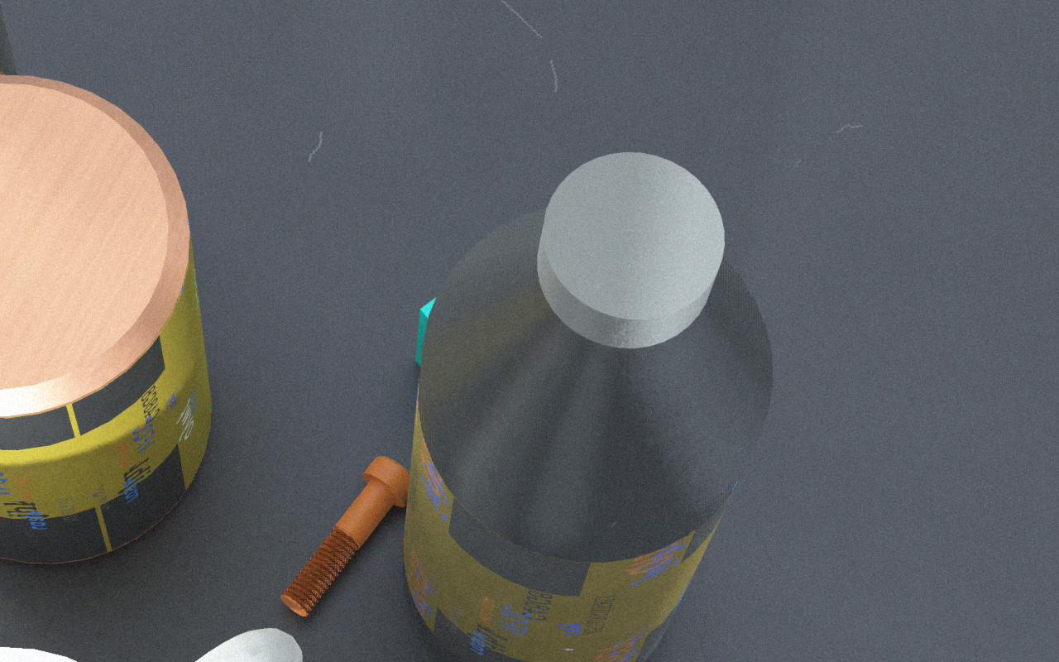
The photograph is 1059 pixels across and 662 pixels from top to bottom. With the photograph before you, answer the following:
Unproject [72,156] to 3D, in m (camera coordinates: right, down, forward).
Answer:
(-0.092, -0.035, 0.509)

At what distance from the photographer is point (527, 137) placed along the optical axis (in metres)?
0.640

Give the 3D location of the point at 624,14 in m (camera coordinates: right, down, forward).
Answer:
(0.024, -0.082, 0.655)

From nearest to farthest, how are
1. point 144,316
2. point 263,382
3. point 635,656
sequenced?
point 144,316, point 635,656, point 263,382

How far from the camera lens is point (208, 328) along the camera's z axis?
2.019 feet

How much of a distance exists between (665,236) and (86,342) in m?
0.134

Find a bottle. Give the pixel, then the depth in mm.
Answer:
(581, 421), 443 mm

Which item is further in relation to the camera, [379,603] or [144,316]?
[379,603]

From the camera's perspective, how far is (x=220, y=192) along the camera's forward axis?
629 mm

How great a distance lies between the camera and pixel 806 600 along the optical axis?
1.973ft

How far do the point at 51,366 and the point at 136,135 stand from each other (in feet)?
0.172

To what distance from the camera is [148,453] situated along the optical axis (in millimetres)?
548

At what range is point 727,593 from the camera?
601mm

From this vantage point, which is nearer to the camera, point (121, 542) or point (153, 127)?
point (121, 542)

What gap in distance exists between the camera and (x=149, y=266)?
0.502m

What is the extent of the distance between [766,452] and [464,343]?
0.174 meters

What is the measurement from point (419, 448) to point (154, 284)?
62 mm

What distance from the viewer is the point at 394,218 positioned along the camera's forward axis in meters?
0.630
